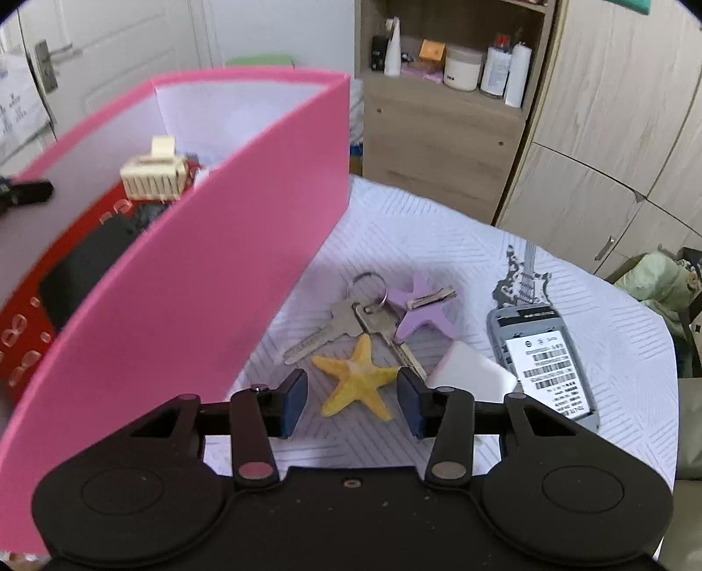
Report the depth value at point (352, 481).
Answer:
5.7 cm.
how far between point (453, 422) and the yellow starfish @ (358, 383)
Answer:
9.3 cm.
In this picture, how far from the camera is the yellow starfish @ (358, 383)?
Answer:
16.6 cm.
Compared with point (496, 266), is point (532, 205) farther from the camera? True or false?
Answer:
True.
